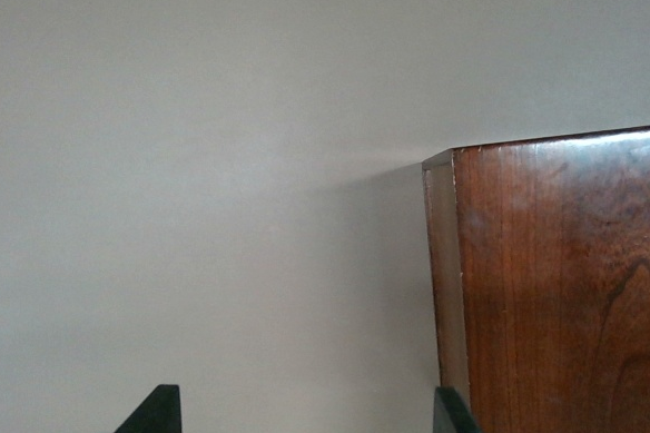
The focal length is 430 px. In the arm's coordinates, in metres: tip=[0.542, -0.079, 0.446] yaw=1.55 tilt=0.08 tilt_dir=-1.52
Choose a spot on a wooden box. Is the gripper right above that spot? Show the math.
Wooden box: pixel (559, 233)
Where the gripper would land: (353, 260)
Gap right in the picture: about 0.192 m
Gap up in the picture: about 0.049 m
Picture right, in the arm's axes = (cos(yaw), sin(yaw)) = (cos(1.55), sin(1.55)) = (0.021, 1.000)
Picture up, in the arm's axes = (-sin(yaw), cos(yaw)) = (-1.000, 0.021)
Move = gap right * picture right + gap up * picture up = 0.192 * (0.021, 1.000) + 0.049 * (-1.000, 0.021) = (-0.045, 0.193) m
Target = tip + move = (0.542, -0.079) + (-0.045, 0.193) = (0.497, 0.114) m
Distance to move = sqrt((-0.045)^2 + 0.193^2) = 0.198 m
Lined up (within 0.02 m)? 0.198 >= 0.02, so no
